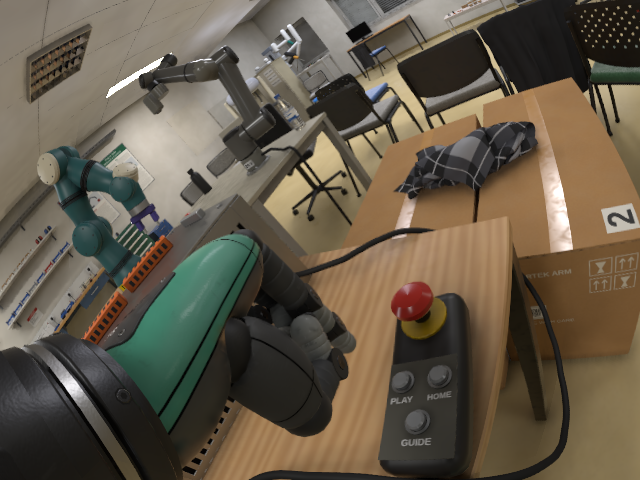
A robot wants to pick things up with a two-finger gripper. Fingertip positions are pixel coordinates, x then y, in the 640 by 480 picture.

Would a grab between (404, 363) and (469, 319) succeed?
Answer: No

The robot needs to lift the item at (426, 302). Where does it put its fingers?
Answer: [[396, 337], [450, 296]]

